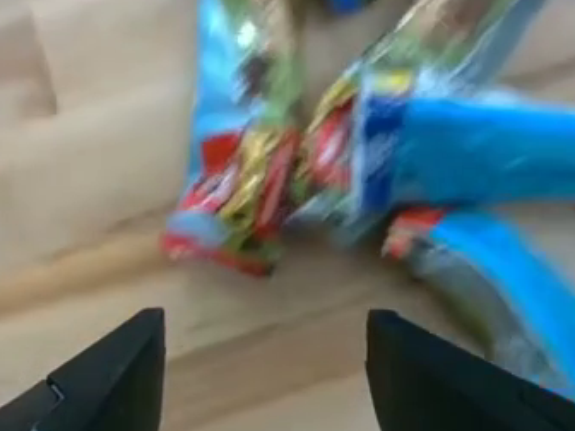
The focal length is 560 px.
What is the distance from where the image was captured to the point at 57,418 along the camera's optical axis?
60 millimetres

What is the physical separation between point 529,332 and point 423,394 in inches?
3.22

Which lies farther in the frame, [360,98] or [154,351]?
[360,98]

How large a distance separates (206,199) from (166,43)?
0.210 ft

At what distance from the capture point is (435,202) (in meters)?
0.161

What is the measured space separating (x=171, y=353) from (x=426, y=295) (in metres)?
0.081

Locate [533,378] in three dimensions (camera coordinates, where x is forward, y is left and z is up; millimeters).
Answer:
(161, -67, -45)

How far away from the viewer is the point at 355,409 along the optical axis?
0.554 ft

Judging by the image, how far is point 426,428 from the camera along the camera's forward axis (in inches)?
3.24

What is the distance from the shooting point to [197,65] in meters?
0.171

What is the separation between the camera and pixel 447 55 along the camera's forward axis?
0.164 metres

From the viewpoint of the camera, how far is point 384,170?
0.156 metres

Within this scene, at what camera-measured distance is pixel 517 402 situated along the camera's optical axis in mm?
71

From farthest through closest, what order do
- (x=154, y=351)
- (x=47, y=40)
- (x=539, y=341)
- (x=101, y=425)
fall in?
1. (x=47, y=40)
2. (x=539, y=341)
3. (x=154, y=351)
4. (x=101, y=425)

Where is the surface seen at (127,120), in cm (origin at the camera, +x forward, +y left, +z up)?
(18.0, 5.3, 3.1)

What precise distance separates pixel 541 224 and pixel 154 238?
0.122m

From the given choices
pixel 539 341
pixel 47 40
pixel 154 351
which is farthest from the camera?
pixel 47 40

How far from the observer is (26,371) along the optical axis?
16.2 centimetres

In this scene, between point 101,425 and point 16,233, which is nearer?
point 101,425

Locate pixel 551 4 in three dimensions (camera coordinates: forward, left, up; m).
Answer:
(0.199, -0.087, 0.070)

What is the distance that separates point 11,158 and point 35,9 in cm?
5.4

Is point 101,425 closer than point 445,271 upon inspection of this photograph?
Yes

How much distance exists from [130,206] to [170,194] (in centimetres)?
1.3
